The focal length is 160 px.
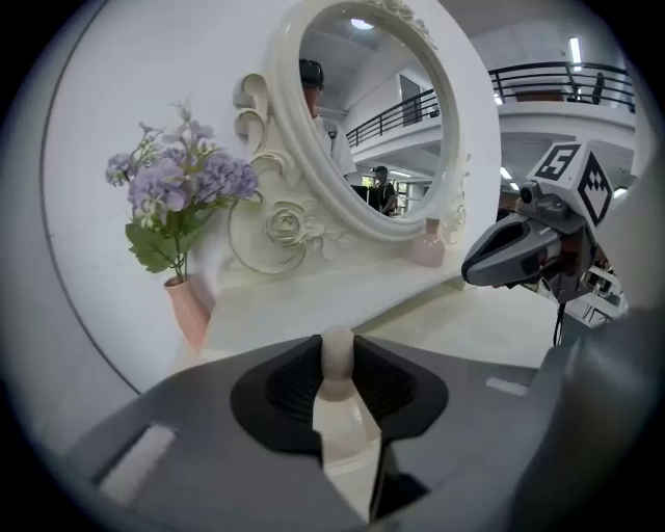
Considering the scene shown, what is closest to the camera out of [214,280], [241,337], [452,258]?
[241,337]

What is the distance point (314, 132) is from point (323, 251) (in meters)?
0.189

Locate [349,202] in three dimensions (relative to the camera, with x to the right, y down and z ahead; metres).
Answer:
(0.025, -0.101, 0.245)

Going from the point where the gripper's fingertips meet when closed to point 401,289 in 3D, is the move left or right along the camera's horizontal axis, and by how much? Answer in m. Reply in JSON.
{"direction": "right", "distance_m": 0.101}

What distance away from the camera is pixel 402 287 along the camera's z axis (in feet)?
0.810

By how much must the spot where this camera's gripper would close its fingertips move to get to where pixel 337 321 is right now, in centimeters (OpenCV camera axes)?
(-0.5, 1.5, 6.8)

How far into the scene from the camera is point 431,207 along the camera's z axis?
1.212 ft

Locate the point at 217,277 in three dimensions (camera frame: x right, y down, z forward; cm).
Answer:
(-18.5, 2.2, 21.6)

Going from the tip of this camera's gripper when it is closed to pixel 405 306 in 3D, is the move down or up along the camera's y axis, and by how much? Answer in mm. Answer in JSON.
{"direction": "down", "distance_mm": 46}

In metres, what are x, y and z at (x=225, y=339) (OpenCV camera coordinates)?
(-0.117, 0.082, 0.141)

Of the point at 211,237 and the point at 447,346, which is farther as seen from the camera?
the point at 447,346

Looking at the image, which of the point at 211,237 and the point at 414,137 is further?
the point at 414,137

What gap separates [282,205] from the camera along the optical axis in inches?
8.26

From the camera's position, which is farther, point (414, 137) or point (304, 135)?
point (414, 137)

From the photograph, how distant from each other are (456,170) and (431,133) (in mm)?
3618

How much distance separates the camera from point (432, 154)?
3.112 metres

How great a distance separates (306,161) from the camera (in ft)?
0.648

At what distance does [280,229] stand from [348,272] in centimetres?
14.7

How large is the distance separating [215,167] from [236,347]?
0.169m

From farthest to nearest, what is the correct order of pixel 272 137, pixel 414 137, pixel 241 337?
pixel 414 137 → pixel 272 137 → pixel 241 337

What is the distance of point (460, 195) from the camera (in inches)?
15.56

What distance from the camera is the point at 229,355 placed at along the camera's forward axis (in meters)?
0.126

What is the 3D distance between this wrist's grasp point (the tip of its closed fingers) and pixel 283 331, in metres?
0.083

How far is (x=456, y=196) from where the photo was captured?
387 mm

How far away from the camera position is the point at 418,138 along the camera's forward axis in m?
2.725

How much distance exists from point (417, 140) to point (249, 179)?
4.252 meters

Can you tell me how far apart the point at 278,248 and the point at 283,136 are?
0.532ft
